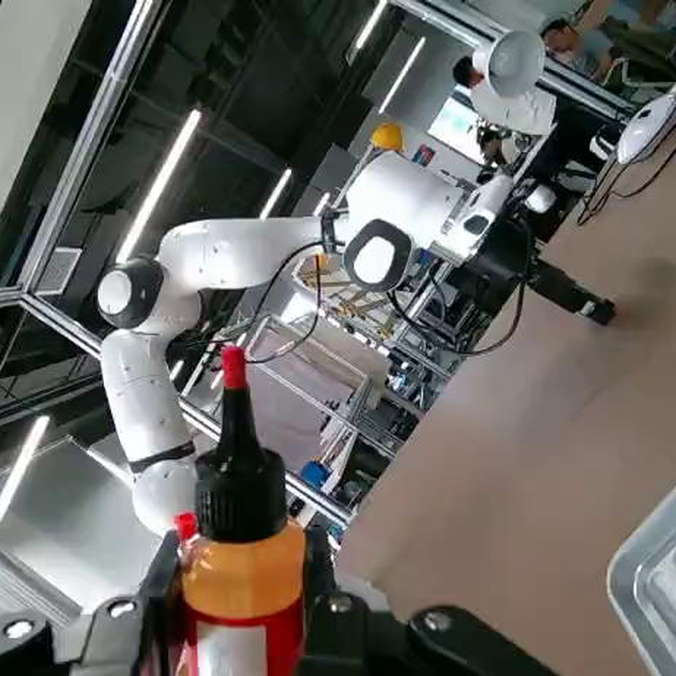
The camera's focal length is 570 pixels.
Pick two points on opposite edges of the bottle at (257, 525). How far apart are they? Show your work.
True size ≈ 2.4 cm
Edge pixels: (198, 523), (299, 527)
Size in pixels = √((299 - 198)² + (527 - 523)²) = 101 px
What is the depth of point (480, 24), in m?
1.213
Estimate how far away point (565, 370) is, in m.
0.713
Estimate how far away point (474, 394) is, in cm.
107.5
